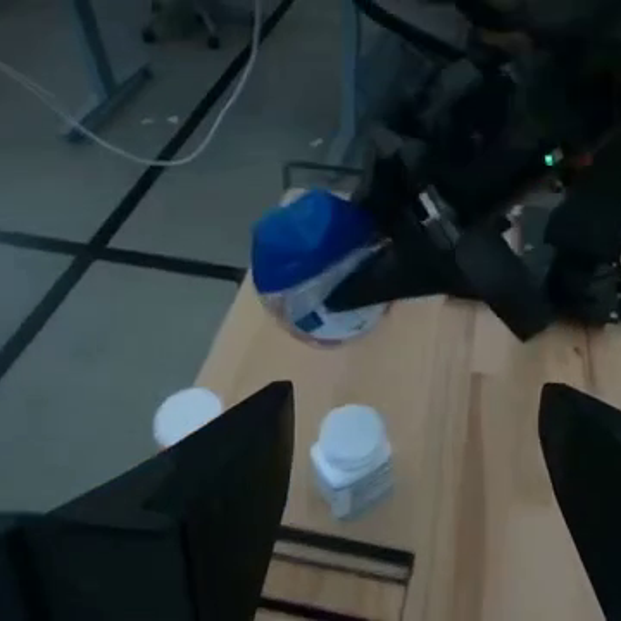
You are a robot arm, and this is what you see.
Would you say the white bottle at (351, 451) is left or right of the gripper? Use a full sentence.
Relative to the gripper, the white bottle at (351, 451) is on the left.
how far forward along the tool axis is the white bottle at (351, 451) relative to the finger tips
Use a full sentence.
Along where the gripper points, the separation between its tips and the white bottle at (351, 451) is 19.4 centimetres.
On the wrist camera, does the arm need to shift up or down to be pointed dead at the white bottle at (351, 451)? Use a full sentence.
Aiming the end effector at the white bottle at (351, 451) requires, in the camera image, a move down.
